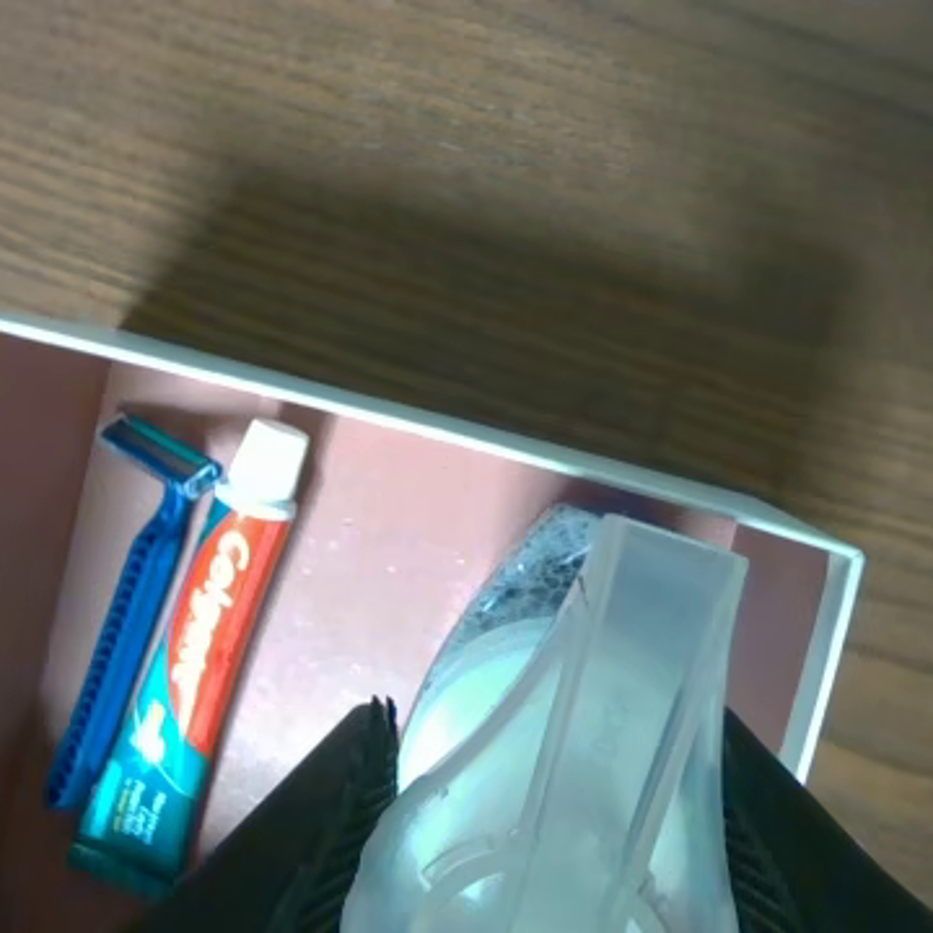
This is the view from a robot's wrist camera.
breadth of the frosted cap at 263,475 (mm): 17
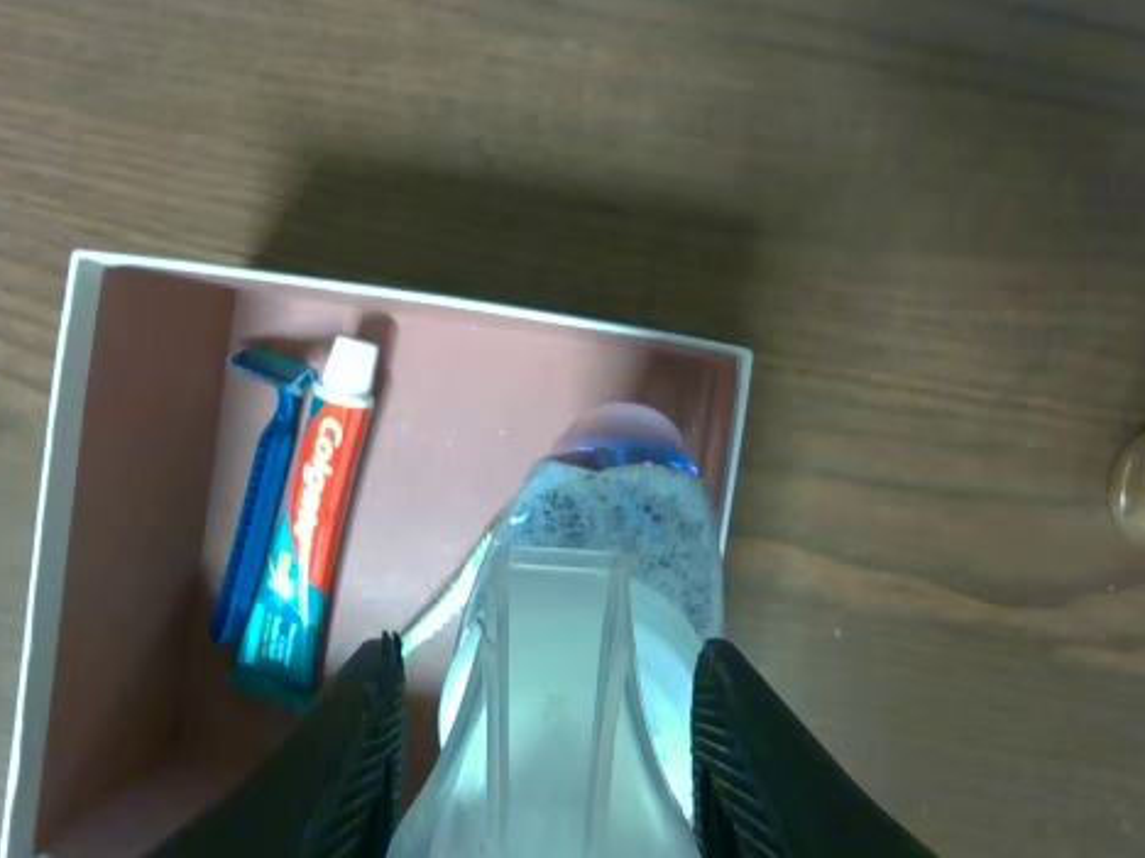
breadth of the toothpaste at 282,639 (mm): 24
